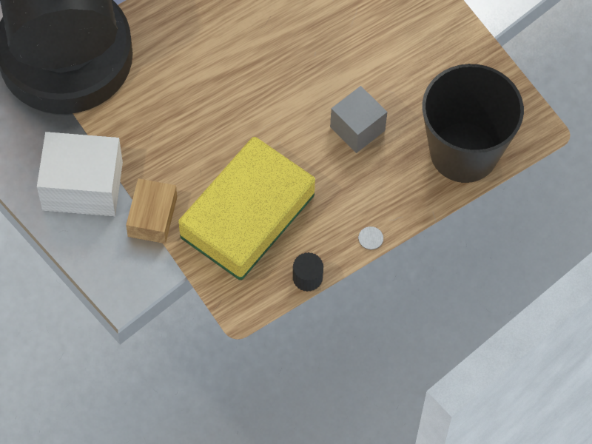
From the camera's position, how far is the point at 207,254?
66.71 inches

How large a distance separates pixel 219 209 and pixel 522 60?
0.950m

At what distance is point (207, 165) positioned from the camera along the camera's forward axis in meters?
1.743

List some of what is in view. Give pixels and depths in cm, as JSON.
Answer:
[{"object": "cap", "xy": [308, 271], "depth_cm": 167.1}, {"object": "block", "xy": [80, 174], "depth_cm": 168.4}]

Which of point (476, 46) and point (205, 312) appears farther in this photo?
point (205, 312)

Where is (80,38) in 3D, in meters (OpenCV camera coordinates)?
(-0.187, -0.160, 1.667)

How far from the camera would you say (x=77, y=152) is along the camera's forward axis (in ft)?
5.555

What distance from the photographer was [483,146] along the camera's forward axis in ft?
5.742

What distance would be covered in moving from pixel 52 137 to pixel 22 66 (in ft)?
0.284

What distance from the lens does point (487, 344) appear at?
1064mm

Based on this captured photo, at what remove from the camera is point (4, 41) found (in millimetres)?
1756

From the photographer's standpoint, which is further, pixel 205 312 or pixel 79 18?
pixel 205 312

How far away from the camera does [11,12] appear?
1.645 meters

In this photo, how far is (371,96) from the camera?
173.5 centimetres

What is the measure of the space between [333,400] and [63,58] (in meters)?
0.774

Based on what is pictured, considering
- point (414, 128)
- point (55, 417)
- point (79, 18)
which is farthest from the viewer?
point (55, 417)

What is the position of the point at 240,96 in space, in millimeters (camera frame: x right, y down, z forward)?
(-52, -116, 1774)

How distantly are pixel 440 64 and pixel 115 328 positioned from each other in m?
0.396
